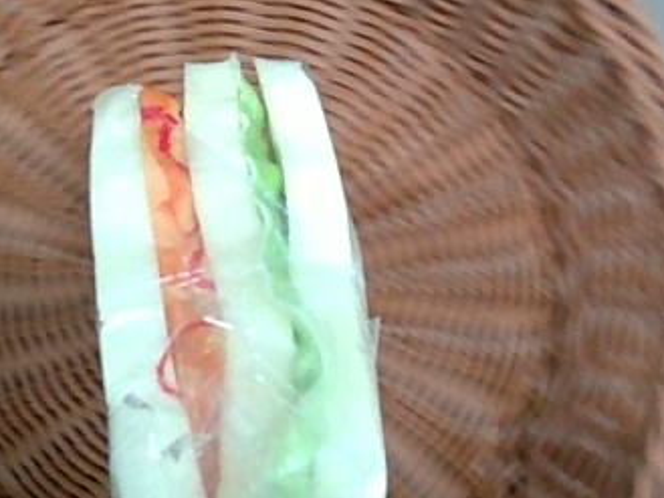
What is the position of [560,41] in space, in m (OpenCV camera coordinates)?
(0.068, -0.062, 0.231)

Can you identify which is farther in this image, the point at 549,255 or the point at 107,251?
the point at 549,255

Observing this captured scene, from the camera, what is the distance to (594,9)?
218mm

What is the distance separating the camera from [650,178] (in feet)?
0.744

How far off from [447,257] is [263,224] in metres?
0.126

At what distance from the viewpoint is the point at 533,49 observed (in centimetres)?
24.1

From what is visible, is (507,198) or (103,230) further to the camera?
(507,198)

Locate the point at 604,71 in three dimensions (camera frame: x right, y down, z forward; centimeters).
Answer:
(7.9, -5.1, 22.5)

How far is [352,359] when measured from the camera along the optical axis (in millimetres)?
142

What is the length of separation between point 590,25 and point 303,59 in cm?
9.1

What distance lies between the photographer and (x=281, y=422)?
0.440ft

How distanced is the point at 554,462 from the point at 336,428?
5.76 inches

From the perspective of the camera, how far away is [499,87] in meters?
0.259

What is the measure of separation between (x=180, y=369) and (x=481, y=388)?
0.158 meters

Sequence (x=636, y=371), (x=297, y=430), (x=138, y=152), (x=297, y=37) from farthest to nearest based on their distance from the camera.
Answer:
(x=297, y=37), (x=636, y=371), (x=138, y=152), (x=297, y=430)

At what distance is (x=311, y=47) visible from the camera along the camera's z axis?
0.849ft

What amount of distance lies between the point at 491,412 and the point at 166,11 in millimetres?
176

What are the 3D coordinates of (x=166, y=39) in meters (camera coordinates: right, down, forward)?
(-0.055, -0.070, 0.260)

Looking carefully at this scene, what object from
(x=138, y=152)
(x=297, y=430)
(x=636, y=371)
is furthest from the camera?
(x=636, y=371)

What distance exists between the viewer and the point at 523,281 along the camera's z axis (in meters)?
0.268

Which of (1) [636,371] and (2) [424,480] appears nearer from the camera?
(1) [636,371]

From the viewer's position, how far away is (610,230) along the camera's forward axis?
0.804 ft
